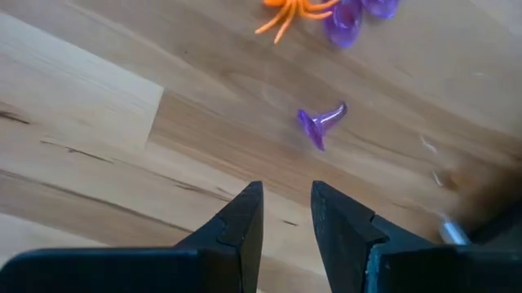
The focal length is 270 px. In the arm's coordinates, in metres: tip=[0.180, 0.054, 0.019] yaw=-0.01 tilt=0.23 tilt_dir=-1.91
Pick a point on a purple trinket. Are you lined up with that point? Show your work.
Purple trinket: pixel (320, 124)
Going straight down, the gripper lands at: (291, 148)
Gap right in the image ≈ 0.013 m
Gap up in the image ≈ 0.014 m
Image right, in the arm's axes = (cos(yaw), sin(yaw)) = (cos(-0.01), sin(-0.01)) = (1.000, -0.010)
Image up, in the arm's axes = (-sin(yaw), cos(yaw)) = (0.010, 1.000)
Move = gap right × image right + gap up × image up = 0.013 × (1.000, -0.010) + 0.014 × (0.010, 1.000) = (0.013, 0.014) m
Target = tip + move = (0.180, 0.054) + (0.013, 0.014) = (0.193, 0.068) m
Distance to move = √(0.013² + 0.014²) = 0.019 m
Lined up (within 0.02 m)? 0.019 < 0.02, so yes
